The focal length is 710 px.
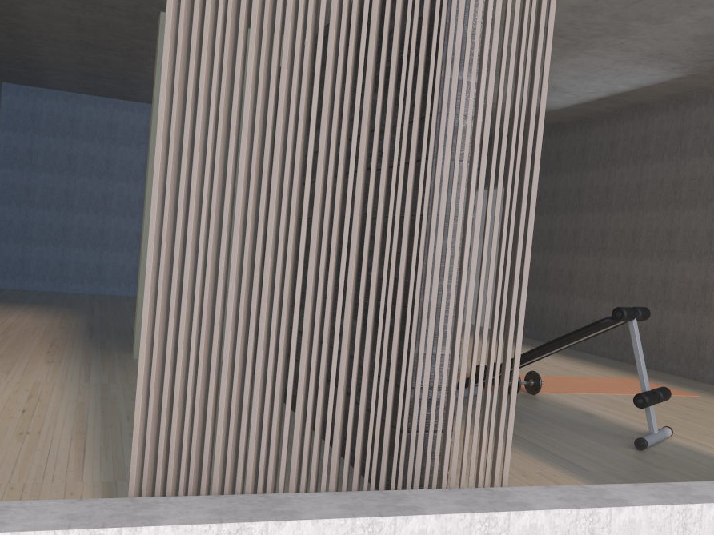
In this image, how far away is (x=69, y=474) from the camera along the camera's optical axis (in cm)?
260

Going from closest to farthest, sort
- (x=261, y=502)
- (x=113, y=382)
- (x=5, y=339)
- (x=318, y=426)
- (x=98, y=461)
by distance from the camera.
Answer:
(x=261, y=502) → (x=318, y=426) → (x=98, y=461) → (x=113, y=382) → (x=5, y=339)

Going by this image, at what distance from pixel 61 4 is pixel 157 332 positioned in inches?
204

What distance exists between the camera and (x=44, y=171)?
9.68 meters

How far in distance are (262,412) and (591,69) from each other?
5631mm

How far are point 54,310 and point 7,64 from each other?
3.09m

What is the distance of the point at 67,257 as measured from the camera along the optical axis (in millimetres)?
9835

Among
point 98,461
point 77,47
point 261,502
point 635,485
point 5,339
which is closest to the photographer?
point 261,502

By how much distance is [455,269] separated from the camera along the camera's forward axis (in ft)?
6.70

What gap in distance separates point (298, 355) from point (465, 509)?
214 cm

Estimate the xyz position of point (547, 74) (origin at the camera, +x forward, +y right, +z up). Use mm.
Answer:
(2112, 562, 568)

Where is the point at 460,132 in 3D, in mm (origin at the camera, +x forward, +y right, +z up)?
(2025, 293, 383)

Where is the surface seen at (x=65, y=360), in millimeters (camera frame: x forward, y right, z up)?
(4834, -2008, -639)

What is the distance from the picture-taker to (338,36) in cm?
193

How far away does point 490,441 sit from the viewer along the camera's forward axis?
2114mm

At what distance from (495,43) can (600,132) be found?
22.2 feet

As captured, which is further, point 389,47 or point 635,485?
point 389,47

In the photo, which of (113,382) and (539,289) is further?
(539,289)

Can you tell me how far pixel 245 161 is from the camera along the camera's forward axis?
5.97ft

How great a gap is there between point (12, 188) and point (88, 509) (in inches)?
356

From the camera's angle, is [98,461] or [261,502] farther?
[98,461]

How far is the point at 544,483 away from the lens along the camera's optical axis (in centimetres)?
306

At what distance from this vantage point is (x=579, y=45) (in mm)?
5866
